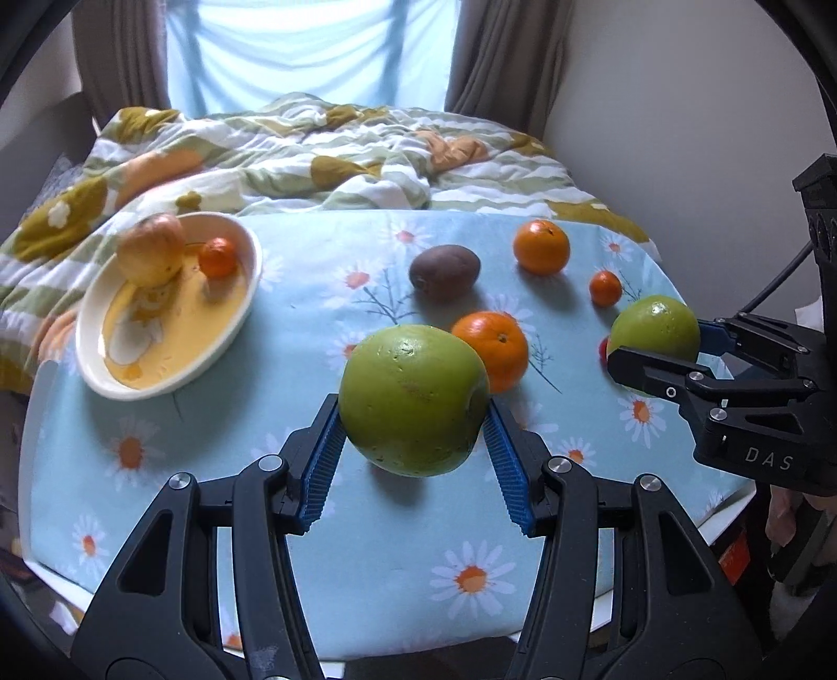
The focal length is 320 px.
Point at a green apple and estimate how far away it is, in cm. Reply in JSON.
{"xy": [414, 386], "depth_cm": 9.0}
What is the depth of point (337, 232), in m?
0.31
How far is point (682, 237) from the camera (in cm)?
61.9
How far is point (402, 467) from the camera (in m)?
0.09
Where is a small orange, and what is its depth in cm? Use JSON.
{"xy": [495, 336], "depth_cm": 20.5}
